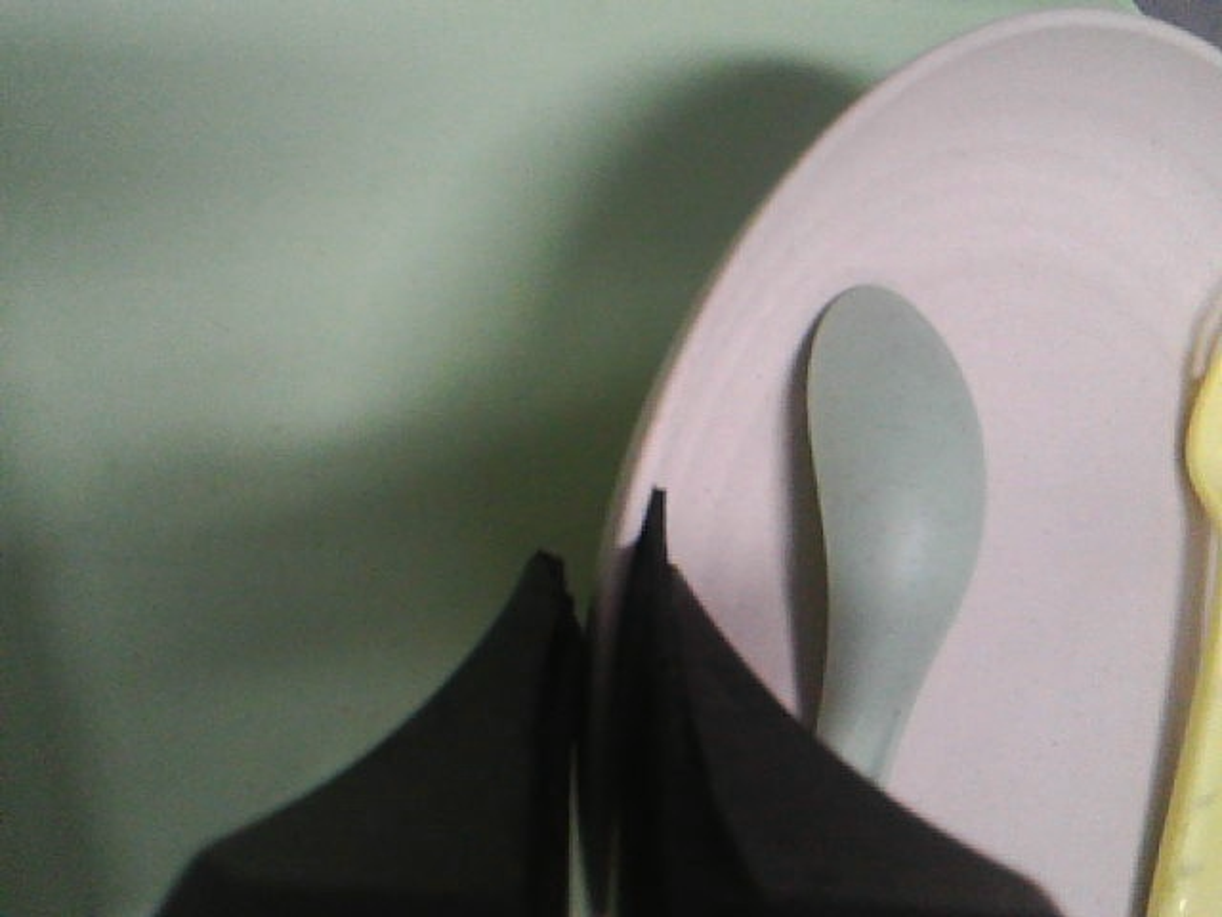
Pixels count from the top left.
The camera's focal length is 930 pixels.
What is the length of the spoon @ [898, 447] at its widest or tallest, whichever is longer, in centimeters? I'd put the spoon @ [898, 447] at 8.1cm.
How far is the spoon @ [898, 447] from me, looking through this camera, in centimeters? Looks like 17.5cm.
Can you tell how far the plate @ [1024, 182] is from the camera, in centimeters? I'd say 18.8cm.
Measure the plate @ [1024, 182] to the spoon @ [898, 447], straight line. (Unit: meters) Roughly 0.061m.
